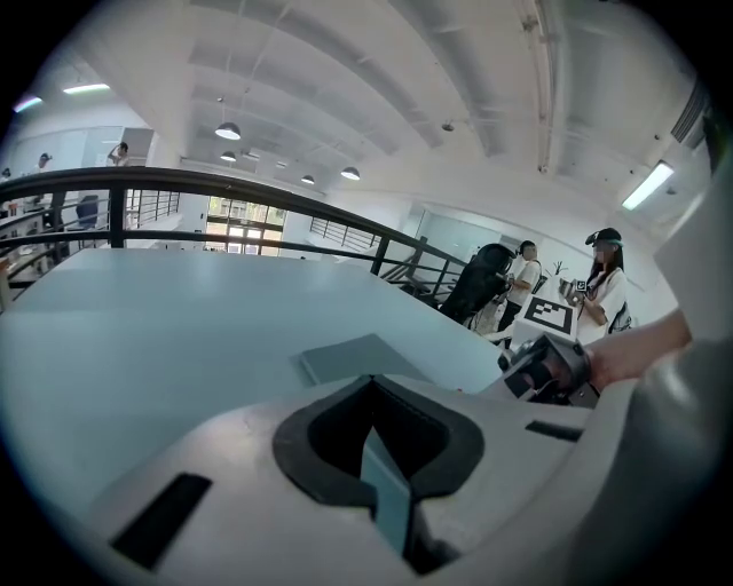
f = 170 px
- Is distance camera to the point at (317, 133) smaller than 300 centimeters?
A. Yes
B. No
- B
- Which of the point at (514, 379) or the point at (294, 362) is the shorter distance from the camera?
A. the point at (294, 362)
B. the point at (514, 379)
- B
- how about the point at (386, 177), is it farther than 200 centimeters from the camera
A. No
B. Yes
- B
- From where this photo was taken, how far away is the point at (235, 260)?
A. 48.4 centimeters
B. 101.2 centimeters
C. 211.5 centimeters
- A
- Find the depth of the point at (469, 157).
A. 221.7 centimeters
B. 322.2 centimeters
- B
- What's the distance between the point at (235, 260) and the point at (213, 314)?
A. 55.8 centimeters
B. 94.0 centimeters
C. 33.2 centimeters
- C
- Work out how far the point at (213, 314) is from the camera's viewpoint.
A. 9.3 centimeters
B. 14.8 centimeters
C. 37.7 centimeters
D. 23.6 centimeters
- D
